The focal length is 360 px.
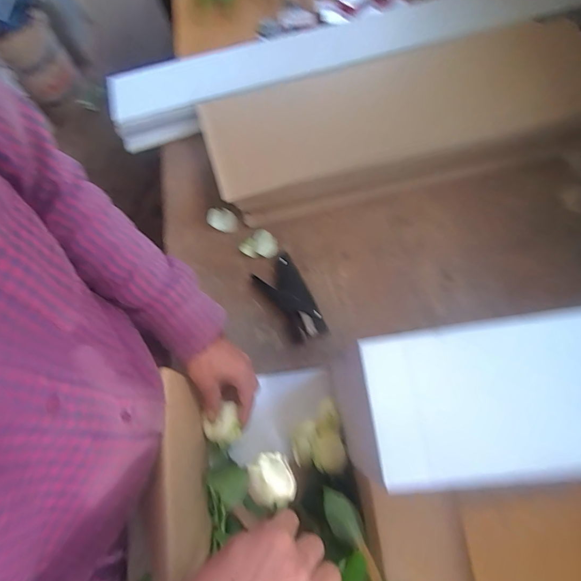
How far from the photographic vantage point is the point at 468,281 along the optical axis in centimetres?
58.4

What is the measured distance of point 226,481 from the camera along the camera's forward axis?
1.399 feet

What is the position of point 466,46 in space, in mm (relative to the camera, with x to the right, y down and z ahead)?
(321, -443, 663)

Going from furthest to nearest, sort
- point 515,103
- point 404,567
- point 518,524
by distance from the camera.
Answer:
point 515,103 > point 518,524 > point 404,567

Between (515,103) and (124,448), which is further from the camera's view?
(515,103)

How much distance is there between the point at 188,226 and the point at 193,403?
321 millimetres

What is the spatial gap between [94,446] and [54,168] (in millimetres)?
258

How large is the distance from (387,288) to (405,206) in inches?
5.84

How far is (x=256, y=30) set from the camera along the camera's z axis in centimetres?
76.7

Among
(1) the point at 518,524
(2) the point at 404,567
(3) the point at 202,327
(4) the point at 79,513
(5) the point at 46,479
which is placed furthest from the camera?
(1) the point at 518,524

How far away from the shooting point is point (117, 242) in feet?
1.300

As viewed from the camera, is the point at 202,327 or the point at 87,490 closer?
the point at 87,490

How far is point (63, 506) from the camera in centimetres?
25.7

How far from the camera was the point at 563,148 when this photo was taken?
2.084 ft

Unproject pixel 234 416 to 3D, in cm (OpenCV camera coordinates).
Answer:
(-7.5, 17.0, 48.3)

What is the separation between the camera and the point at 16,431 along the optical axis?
0.694ft

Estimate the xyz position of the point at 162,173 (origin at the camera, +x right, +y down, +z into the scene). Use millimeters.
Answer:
(-244, -221, 686)

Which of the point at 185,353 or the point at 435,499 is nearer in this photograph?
the point at 435,499

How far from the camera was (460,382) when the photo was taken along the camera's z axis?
302 mm

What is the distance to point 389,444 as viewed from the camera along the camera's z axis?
301 mm

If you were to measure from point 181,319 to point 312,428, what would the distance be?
22.4 cm

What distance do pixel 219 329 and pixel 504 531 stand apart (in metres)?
0.463

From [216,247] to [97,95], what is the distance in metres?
1.476
